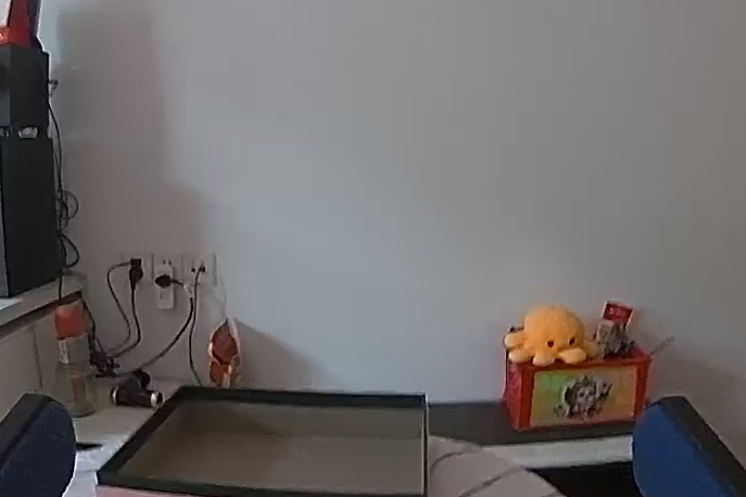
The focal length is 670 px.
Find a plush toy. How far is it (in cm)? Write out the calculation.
Location: (552, 333)
Endpoints: (504, 338), (586, 332)
Size in the image = √((586 - 504)² + (338 - 332)²) = 82 px
Physical size ≈ 18.9 cm
Depth = focal length × physical size / size in the image = 670 × 18.9 / 82 = 154.4 cm
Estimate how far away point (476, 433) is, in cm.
142.3
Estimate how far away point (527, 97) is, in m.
1.595
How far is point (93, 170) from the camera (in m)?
1.661
